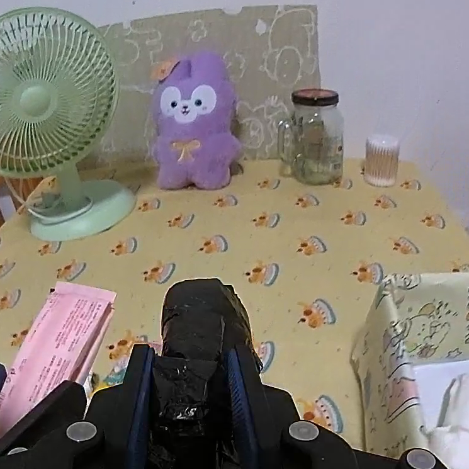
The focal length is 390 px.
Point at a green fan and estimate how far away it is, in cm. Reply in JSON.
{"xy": [34, 88], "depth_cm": 37.7}
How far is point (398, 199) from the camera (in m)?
0.509
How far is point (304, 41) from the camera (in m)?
0.551
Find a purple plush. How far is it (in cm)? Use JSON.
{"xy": [194, 150], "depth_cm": 57.7}
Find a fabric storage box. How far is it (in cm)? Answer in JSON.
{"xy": [422, 318], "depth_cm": 23.9}
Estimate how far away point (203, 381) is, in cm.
10.6
